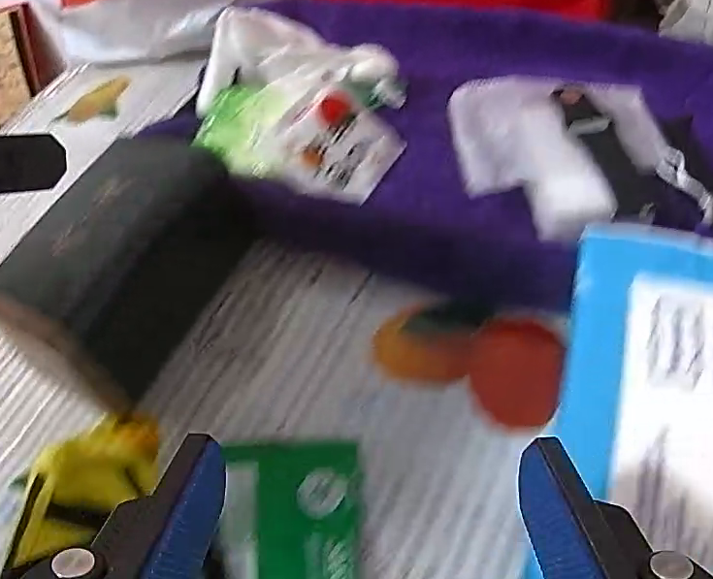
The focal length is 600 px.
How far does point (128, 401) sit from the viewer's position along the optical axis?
9.82 inches

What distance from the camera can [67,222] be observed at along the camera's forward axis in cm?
25.3

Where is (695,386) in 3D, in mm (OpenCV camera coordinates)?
(99, 28, 153)

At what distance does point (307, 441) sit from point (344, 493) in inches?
1.08

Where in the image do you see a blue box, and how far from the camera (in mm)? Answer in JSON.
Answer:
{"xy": [700, 411], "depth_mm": 148}

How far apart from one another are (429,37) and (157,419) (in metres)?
0.30

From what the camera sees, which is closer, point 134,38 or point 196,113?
point 196,113

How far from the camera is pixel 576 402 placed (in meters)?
0.16

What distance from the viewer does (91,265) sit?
23.0 centimetres

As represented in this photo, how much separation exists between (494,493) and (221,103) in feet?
0.85

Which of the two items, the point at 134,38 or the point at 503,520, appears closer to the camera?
the point at 503,520

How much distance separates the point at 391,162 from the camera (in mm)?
325

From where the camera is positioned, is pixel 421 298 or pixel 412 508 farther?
pixel 421 298

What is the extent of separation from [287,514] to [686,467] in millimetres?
136

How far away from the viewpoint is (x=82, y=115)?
0.45 meters

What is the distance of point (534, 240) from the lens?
0.755 feet

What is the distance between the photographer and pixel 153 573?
76 mm

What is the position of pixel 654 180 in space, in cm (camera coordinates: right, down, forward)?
(13.4, -4.9, 24.3)
